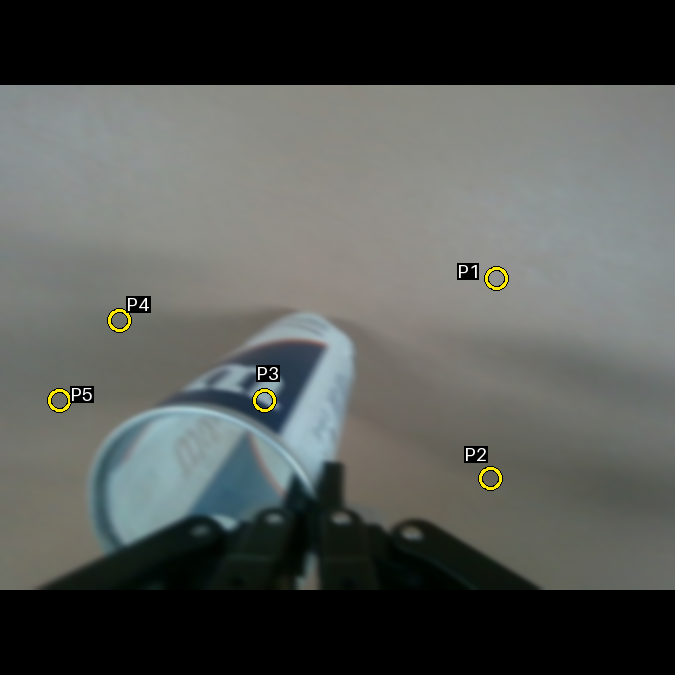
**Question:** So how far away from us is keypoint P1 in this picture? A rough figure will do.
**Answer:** around 35 centimeters

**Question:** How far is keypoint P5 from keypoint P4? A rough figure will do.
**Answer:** around 9 centimeters

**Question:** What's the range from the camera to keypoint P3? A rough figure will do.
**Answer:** around 15 centimeters

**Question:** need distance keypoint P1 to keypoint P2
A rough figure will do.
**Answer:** around 18 centimeters

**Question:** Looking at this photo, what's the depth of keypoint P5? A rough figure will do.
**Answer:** around 36 centimeters

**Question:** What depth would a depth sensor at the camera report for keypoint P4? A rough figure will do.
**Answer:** around 35 centimeters

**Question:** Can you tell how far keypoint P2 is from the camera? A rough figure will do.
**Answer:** around 39 centimeters

